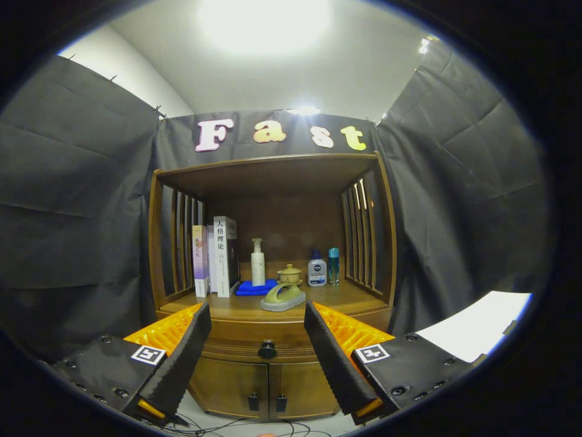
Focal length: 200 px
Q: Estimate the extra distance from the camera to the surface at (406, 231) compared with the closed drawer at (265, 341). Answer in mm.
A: 701
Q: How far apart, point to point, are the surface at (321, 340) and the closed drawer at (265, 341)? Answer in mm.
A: 320
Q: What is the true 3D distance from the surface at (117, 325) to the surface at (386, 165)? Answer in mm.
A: 2020
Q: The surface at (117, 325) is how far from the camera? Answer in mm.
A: 512
